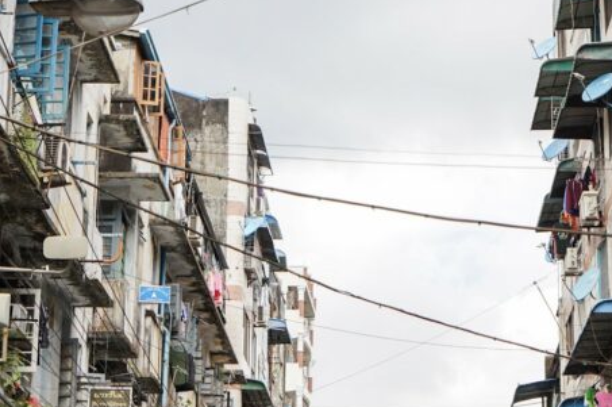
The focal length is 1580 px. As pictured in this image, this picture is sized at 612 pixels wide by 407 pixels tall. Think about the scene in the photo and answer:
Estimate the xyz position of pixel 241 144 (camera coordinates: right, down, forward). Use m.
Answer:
(-2.49, -2.28, 60.51)

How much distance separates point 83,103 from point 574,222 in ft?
50.9

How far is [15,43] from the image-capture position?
75.4ft

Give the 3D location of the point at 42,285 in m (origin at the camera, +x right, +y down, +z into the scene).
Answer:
(-4.34, 1.36, 26.15)

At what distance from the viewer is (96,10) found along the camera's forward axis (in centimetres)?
1022

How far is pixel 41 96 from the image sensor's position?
2377 centimetres

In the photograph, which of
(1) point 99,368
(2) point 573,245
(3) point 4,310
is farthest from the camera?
(2) point 573,245

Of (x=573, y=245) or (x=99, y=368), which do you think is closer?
(x=99, y=368)

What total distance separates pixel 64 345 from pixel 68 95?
542 centimetres

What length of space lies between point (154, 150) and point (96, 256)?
617 cm

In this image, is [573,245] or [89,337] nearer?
[89,337]

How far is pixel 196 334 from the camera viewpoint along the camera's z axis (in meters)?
45.2

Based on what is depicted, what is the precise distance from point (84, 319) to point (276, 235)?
41.5m

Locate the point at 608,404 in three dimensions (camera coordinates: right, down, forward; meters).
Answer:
(6.93, 4.61, 36.03)

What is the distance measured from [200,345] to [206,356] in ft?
4.28

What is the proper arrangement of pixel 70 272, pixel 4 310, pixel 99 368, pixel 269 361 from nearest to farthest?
1. pixel 4 310
2. pixel 70 272
3. pixel 99 368
4. pixel 269 361

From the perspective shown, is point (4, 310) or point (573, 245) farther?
point (573, 245)

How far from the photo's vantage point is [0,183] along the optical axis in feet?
70.5

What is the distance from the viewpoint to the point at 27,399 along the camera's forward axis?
2354 centimetres

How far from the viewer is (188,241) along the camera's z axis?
38105 millimetres

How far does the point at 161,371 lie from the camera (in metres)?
36.4

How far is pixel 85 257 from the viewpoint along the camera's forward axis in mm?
24722

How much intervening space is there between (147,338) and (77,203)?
847 cm
